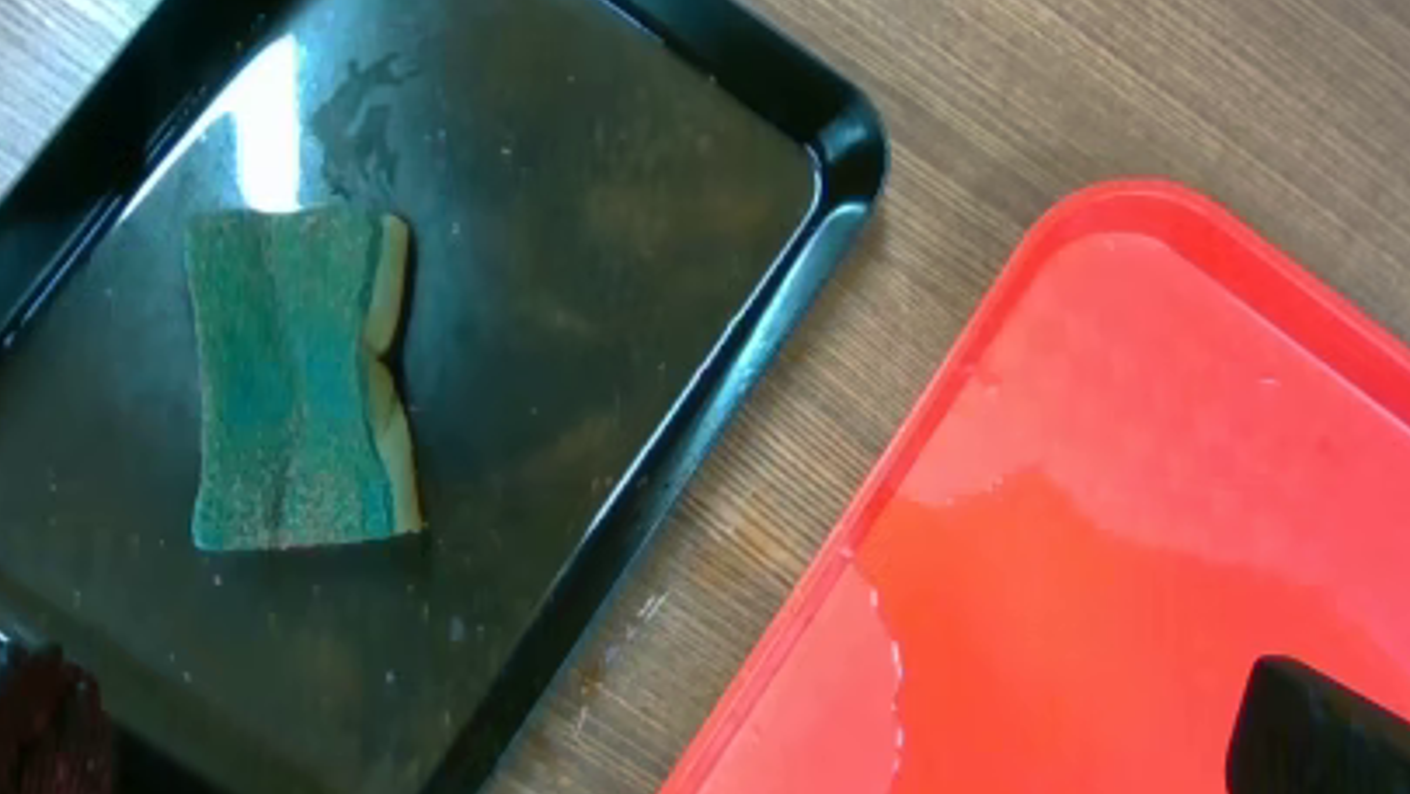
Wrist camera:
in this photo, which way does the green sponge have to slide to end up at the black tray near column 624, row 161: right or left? Right
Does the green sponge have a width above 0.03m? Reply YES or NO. YES
